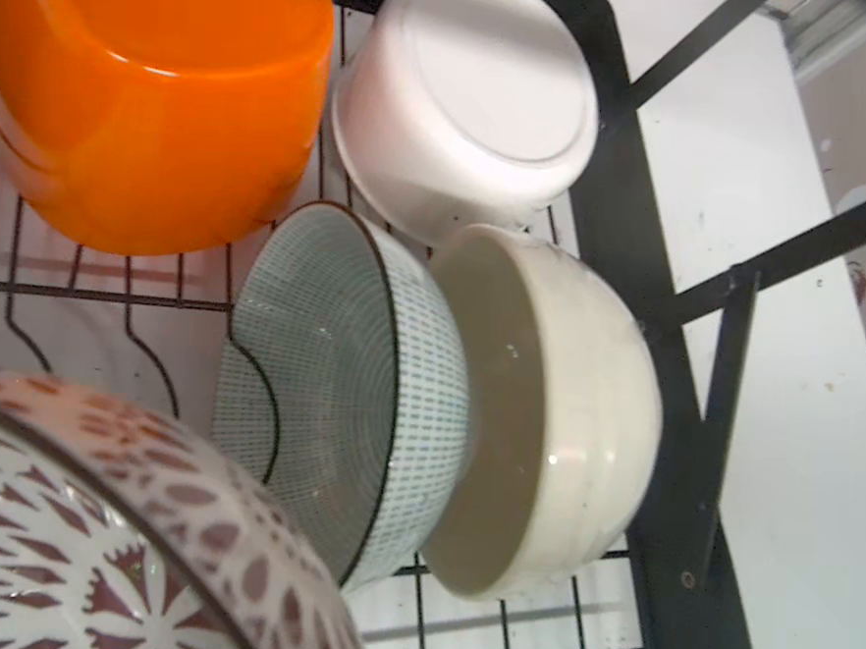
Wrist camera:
To bring the orange bowl at (150, 54) to the white bowl at (464, 95), should the robot move it toward the left or the right side of the image?
A) left
B) right
Answer: B)
Which horizontal direction in the frame leads the cream bowl at (548, 412) to the orange bowl at (150, 54)?
A) left
B) right
Answer: A)
To reach the red-brown patterned bowl at (6, 645), does the cream bowl at (548, 412) need to go left or right, judging by the image?
A) right
B) left
Answer: B)
Quick one: in the image, is the orange bowl at (150, 54) down or up from the red-brown patterned bowl at (6, 645)?
A) down
B) up
Answer: B)
Is the white bowl at (464, 95) a place that the cream bowl at (548, 412) reaches by moving closer to the camera or farther from the camera?
A) farther
B) closer
Answer: A)
Would a finger opening of 8 cm be too small for the white bowl at (464, 95)?
A) No
B) Yes
Answer: B)
with the orange bowl at (150, 54) as reference, is the cream bowl at (548, 412) up or down in the image
A) down
B) up
Answer: A)
Judging by depth from the camera, is the white bowl at (464, 95) farther or closer than the red-brown patterned bowl at (6, 645)?
A) farther
B) closer
Answer: A)
